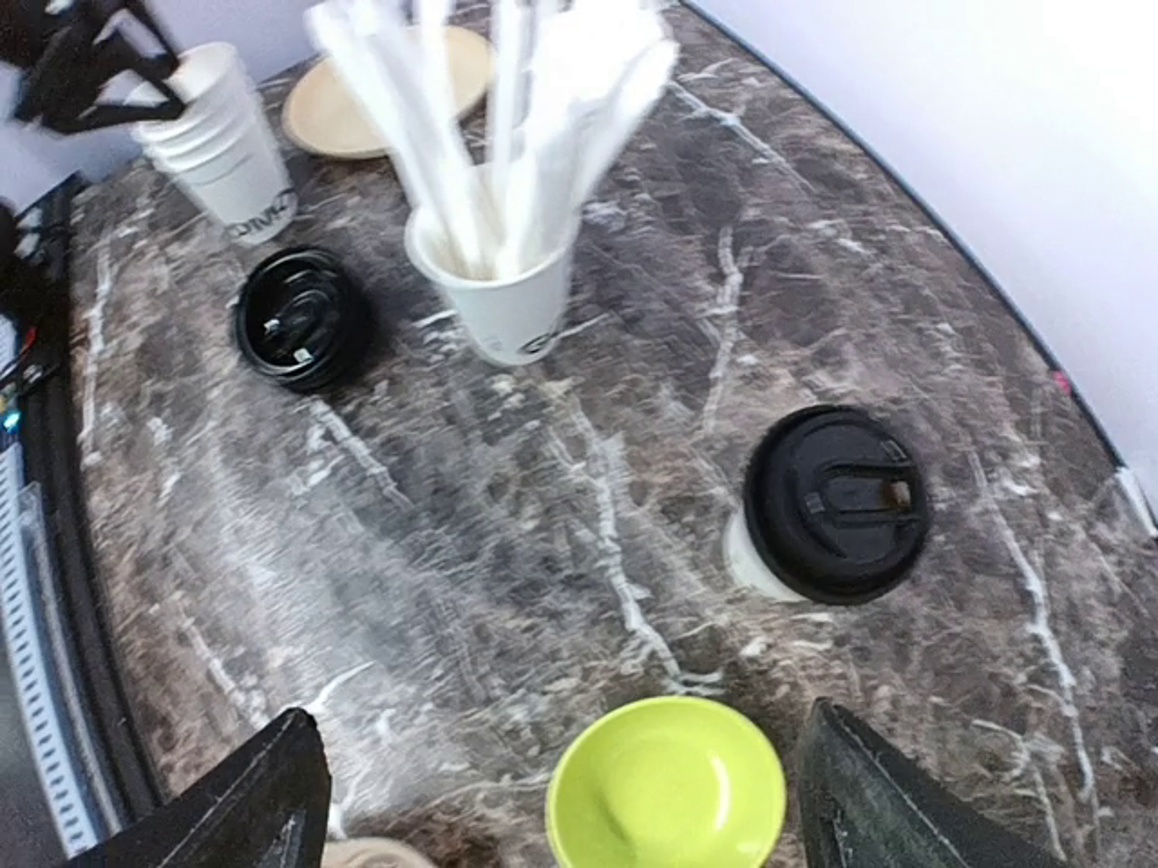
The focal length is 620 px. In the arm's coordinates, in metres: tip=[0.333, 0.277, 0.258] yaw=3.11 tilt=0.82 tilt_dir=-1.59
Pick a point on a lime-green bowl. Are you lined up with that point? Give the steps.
Lime-green bowl: pixel (670, 782)
Where the gripper would land, going straight down: (574, 691)
Gap right in the picture ≈ 0.052 m
Gap up in the picture ≈ -0.051 m
Picture right, in the arm's axes = (cos(yaw), sin(yaw)) = (cos(3.11), sin(3.11)) = (-1.000, 0.032)
Picture up, in the arm's axes = (-sin(yaw), cos(yaw)) = (-0.032, -1.000)
Move = gap right × picture right + gap up × picture up = 0.052 × (-1.000, 0.032) + (-0.051) × (-0.032, -1.000) = (-0.050, 0.053) m
New position = tip + move = (0.333, 0.277) + (-0.050, 0.053) = (0.283, 0.330) m
Distance to move = √((-0.050)² + 0.053²) = 0.073 m
Lined up (within 0.02 m)? 0.073 ≥ 0.02, so no
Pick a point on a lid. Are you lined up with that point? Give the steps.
Lid: pixel (838, 516)
Where the gripper would land, going straight down: (574, 691)
Gap right in the picture ≈ 0.109 m
Gap up in the picture ≈ 0.067 m
Picture right, in the arm's axes = (cos(yaw), sin(yaw)) = (cos(3.11), sin(3.11)) = (-1.000, 0.032)
Picture up, in the arm's axes = (-sin(yaw), cos(yaw)) = (-0.032, -1.000)
Move = gap right × picture right + gap up × picture up = 0.109 × (-1.000, 0.032) + 0.067 × (-0.032, -1.000) = (-0.111, -0.064) m
New position = tip + move = (0.333, 0.277) + (-0.111, -0.064) = (0.222, 0.213) m
Distance to move = √((-0.111)² + (-0.064)²) = 0.128 m
Lined up (within 0.02 m)? 0.128 ≥ 0.02, so no
